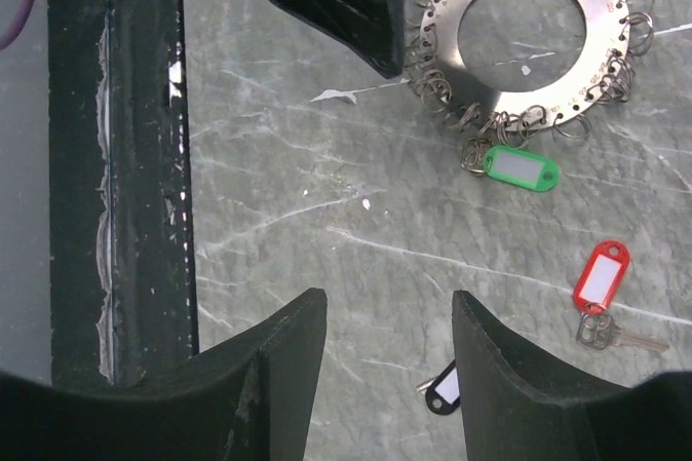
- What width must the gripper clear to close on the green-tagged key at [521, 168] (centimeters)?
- 2.2cm.
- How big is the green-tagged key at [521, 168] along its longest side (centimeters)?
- 5.0cm.
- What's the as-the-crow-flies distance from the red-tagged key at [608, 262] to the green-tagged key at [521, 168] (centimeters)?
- 8.0cm.
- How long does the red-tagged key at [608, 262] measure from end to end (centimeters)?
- 5.0cm.
